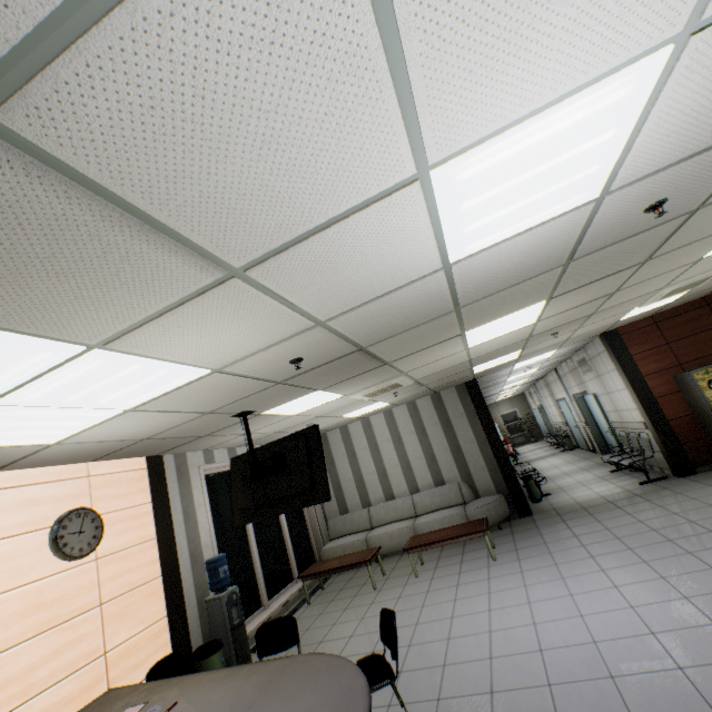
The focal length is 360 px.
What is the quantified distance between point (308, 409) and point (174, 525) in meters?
2.67

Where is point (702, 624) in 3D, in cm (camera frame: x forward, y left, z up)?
(318, -309, -240)

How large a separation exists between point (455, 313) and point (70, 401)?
3.31 meters

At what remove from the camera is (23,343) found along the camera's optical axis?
180 centimetres

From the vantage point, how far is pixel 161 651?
4.62 meters

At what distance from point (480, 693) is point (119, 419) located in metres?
4.17

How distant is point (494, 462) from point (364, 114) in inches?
341

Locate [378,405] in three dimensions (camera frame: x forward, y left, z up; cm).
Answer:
(811, -52, -113)

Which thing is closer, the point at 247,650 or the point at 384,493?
the point at 247,650

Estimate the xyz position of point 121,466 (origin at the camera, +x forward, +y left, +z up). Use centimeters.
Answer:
(506, 333, -157)

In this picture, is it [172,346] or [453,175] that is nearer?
[453,175]

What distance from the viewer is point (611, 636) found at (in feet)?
11.1

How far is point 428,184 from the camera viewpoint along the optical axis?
5.34ft

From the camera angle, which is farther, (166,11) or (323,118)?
(323,118)

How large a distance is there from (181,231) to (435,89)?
1.06m

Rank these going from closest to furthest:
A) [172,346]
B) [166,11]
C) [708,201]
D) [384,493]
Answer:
[166,11], [172,346], [708,201], [384,493]

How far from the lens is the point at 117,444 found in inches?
167

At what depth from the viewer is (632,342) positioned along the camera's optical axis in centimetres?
795

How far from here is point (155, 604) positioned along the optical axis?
15.6ft

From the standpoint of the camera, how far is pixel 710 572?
12.7 ft

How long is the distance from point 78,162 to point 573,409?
1551 cm

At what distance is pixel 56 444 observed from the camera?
3.53 m

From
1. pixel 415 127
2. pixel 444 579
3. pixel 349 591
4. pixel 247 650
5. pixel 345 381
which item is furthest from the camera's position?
pixel 349 591
